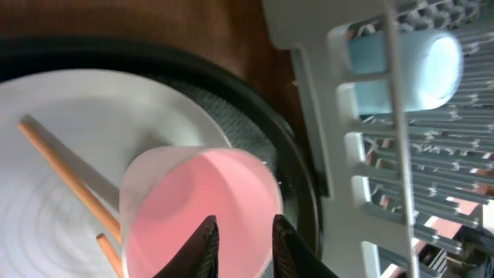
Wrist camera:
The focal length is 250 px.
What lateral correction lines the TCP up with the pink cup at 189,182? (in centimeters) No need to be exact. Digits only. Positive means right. -4
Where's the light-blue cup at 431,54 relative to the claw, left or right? right
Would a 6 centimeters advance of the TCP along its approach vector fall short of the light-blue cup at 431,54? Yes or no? yes
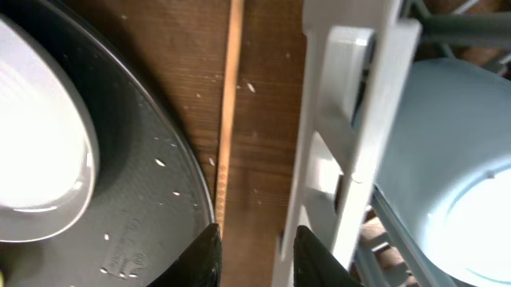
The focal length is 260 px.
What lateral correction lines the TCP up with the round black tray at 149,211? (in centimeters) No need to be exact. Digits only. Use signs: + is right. -8
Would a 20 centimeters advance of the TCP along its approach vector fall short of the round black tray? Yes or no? no
